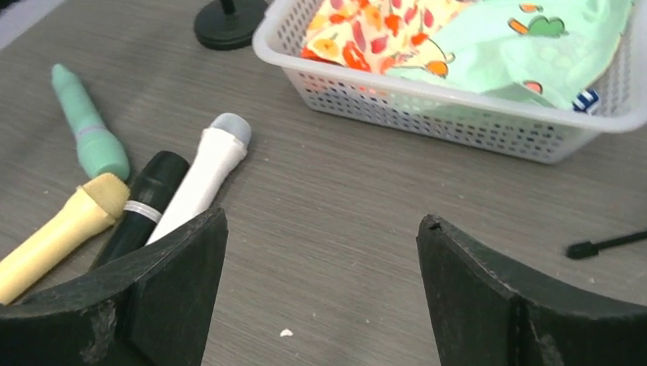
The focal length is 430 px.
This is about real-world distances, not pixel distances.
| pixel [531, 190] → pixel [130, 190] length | 39 cm |
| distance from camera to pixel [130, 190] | 42 cm |
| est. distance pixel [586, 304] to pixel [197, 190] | 37 cm |
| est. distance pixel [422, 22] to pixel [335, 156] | 20 cm |
